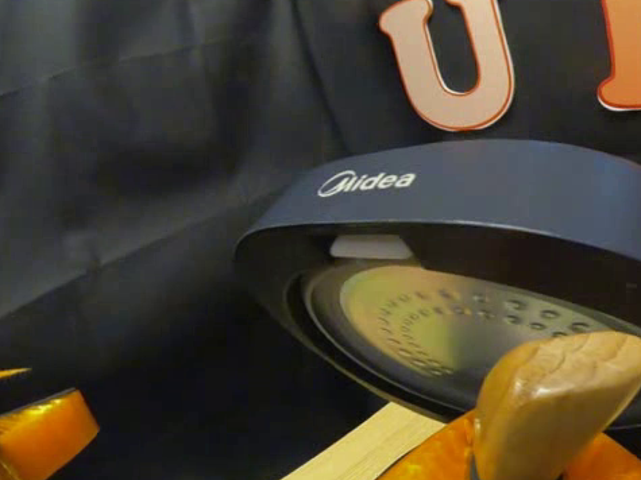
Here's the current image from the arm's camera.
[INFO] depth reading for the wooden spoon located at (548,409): 2.8 inches
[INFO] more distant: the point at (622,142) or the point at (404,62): The point at (404,62)
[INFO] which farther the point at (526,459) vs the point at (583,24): The point at (583,24)
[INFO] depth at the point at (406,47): 27.7 inches
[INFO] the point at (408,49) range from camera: 27.6 inches
